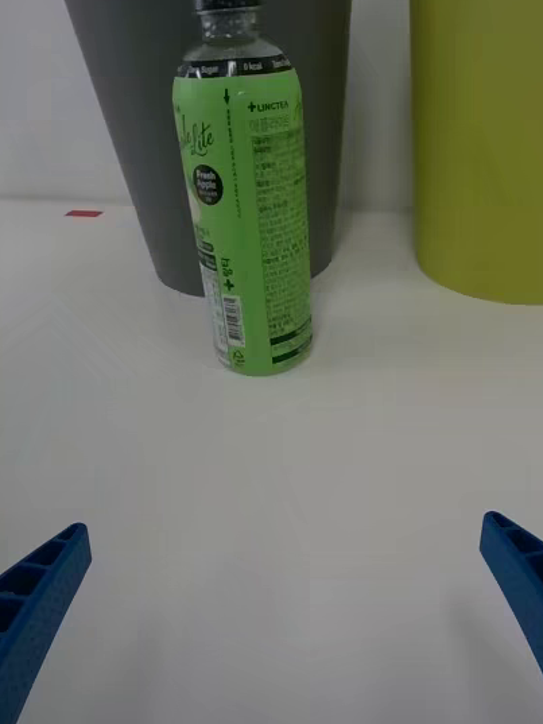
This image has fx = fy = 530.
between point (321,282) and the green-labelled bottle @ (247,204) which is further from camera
point (321,282)

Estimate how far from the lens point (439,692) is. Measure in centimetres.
17.0

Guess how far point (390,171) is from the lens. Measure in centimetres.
52.1

